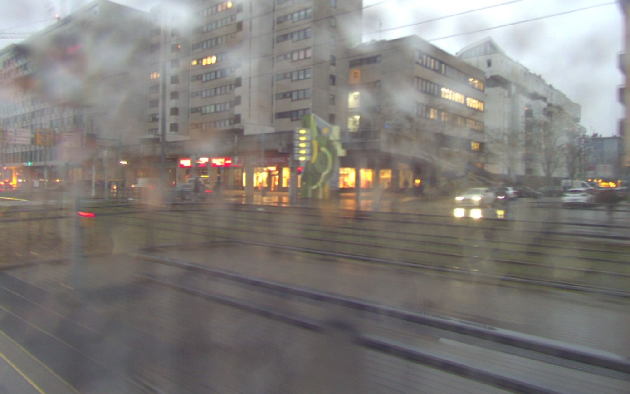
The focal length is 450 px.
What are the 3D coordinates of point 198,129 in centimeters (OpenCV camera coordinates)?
(-2039, -1162, 7889)

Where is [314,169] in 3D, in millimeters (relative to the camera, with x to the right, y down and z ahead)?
(-76, -2684, 44792)

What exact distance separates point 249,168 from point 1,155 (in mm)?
27959

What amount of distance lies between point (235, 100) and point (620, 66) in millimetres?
52025

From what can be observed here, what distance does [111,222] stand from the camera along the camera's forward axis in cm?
1645

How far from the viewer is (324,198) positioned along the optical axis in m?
44.0

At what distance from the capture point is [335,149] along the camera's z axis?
42910 mm

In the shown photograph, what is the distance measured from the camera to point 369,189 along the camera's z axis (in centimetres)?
5930

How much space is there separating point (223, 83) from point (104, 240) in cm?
6691

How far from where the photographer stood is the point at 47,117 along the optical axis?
54.0 meters

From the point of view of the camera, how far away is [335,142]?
42861mm

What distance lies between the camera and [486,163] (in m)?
73.5

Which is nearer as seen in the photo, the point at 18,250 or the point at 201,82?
the point at 18,250

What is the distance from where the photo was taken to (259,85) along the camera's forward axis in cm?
6528

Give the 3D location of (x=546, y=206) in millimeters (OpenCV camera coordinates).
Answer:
(6472, 243, 12656)

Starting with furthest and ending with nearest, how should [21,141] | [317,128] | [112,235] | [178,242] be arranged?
[21,141]
[317,128]
[112,235]
[178,242]

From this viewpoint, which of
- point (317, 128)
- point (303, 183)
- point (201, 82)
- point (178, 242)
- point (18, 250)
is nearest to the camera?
point (18, 250)

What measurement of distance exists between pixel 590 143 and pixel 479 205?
9.25 m

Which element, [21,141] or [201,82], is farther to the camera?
[201,82]

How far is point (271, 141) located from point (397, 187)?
60.1ft

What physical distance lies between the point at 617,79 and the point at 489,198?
11.8 meters

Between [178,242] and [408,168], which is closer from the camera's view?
[178,242]

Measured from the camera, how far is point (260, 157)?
51.6 m
